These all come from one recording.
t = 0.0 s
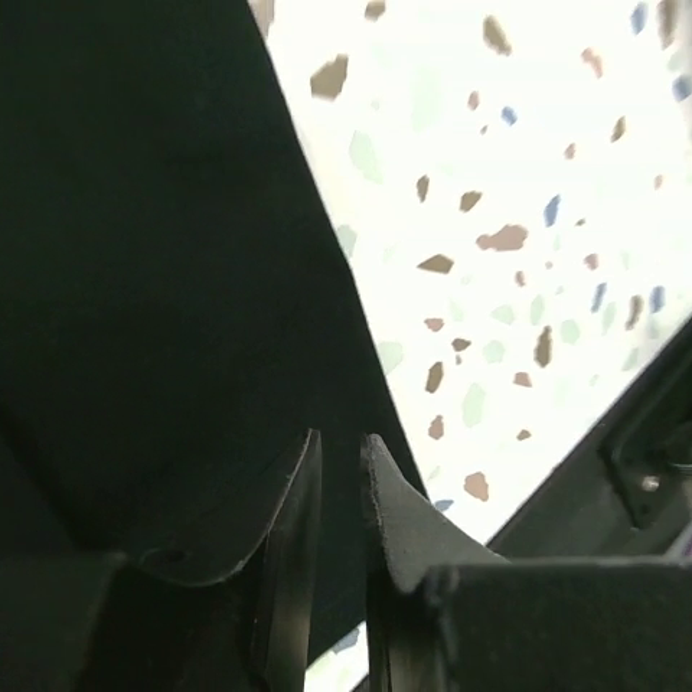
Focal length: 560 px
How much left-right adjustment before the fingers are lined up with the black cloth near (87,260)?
7.2 cm to the left
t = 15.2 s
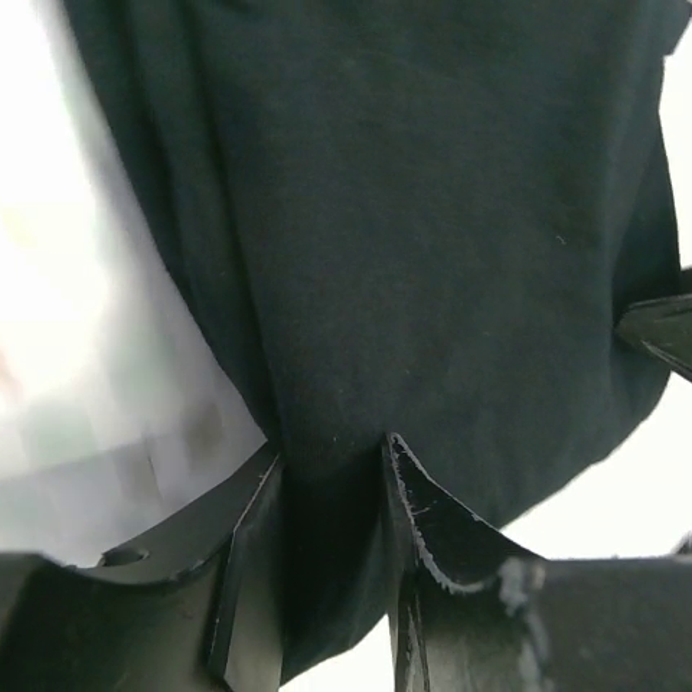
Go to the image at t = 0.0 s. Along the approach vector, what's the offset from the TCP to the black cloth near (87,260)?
~4.5 cm
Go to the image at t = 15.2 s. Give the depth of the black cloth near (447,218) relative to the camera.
~16.4 cm
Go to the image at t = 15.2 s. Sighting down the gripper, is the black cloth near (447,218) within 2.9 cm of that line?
no
